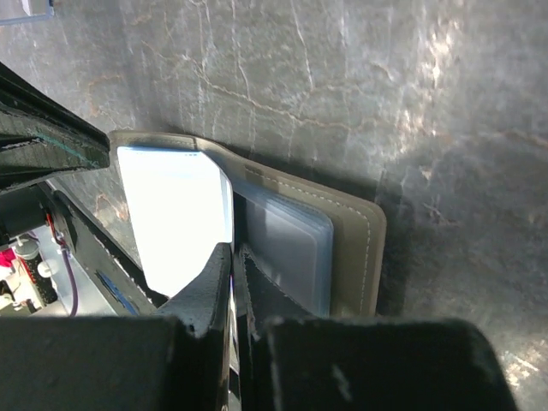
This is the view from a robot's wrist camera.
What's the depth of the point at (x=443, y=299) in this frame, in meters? Approx. 0.115 m.
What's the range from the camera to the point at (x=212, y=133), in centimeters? Approx. 16.4 cm.
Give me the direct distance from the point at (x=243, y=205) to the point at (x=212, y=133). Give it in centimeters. Approx. 3.7 cm.
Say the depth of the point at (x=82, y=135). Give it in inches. Approx. 7.1 in.
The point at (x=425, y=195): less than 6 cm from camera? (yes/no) No.
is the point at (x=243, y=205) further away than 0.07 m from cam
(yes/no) Yes.
